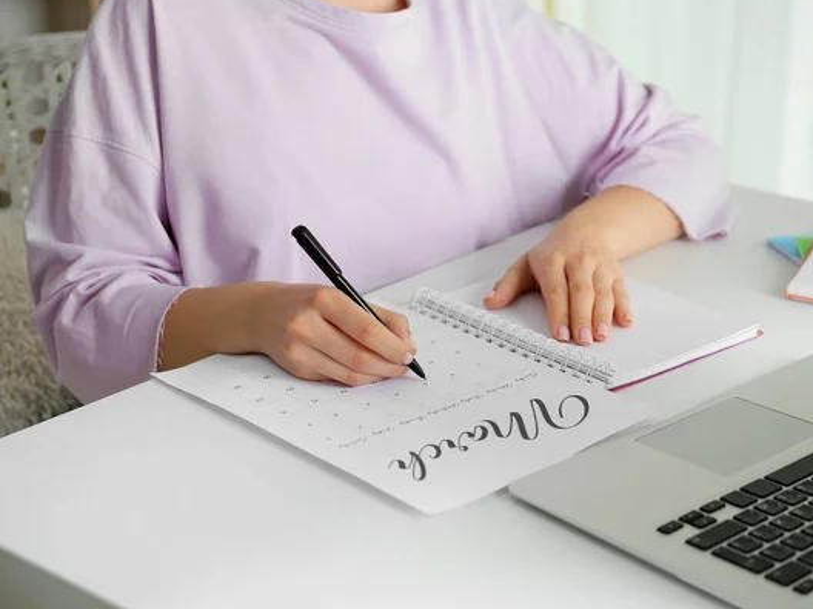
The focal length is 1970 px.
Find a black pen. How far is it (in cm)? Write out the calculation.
Pixel: (339, 279)
Endpoints: (294, 228), (425, 379)
Size in pixels = √((425 - 294)² + (379 - 228)²) = 200 px
Real size ≈ 14.1 cm
Distance from the camera = focal length × real size / size in pixels = 1970 × 14.1 / 200 = 138.9 cm
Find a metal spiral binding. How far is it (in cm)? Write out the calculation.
Pixel: (510, 336)
Endpoints: (411, 297), (610, 377)
Size in pixels = √((610 - 411)² + (377 - 297)²) = 214 px
Real size ≈ 15.7 cm
Distance from the camera = focal length × real size / size in pixels = 1970 × 15.7 / 214 = 144.5 cm
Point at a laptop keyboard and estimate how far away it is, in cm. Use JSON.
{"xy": [790, 515], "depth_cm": 116.7}
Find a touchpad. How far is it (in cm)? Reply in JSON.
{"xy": [730, 435], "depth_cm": 128.7}
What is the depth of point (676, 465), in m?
1.243
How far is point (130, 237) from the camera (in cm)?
157.2
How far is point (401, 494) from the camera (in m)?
1.217
